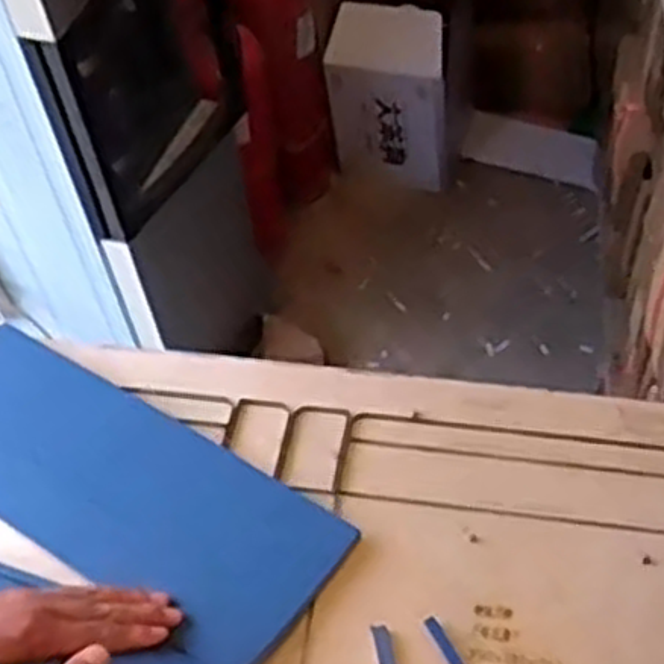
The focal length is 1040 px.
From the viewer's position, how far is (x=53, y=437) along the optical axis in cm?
86.5

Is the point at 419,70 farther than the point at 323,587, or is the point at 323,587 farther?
the point at 419,70

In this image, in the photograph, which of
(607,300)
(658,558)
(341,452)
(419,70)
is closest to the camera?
(658,558)

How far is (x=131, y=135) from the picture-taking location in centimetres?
148.0

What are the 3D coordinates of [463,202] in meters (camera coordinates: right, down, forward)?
(0.278, -0.273, 2.226)

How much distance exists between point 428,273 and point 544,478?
4.356ft

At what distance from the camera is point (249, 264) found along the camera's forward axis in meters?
2.071

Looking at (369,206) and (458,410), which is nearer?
(458,410)

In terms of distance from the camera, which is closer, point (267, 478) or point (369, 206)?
point (267, 478)

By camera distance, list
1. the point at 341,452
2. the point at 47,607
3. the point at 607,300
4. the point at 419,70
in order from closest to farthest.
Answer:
the point at 47,607 → the point at 341,452 → the point at 607,300 → the point at 419,70

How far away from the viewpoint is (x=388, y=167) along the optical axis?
218.4 cm

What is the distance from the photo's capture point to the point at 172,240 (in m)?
2.022

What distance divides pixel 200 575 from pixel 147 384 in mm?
193

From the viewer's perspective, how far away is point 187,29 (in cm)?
159.9

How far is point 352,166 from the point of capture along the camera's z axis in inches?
85.74

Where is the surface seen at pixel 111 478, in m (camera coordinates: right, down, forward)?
(-0.176, 0.117, 0.833)

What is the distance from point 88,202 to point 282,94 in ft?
2.145

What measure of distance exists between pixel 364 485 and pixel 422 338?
1241mm

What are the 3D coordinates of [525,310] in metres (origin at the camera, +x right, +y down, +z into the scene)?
(0.378, -0.043, 2.027)

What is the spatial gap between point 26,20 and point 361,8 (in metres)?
0.952

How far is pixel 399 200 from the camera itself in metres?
2.180

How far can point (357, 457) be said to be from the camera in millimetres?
837

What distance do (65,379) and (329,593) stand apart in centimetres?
30.4
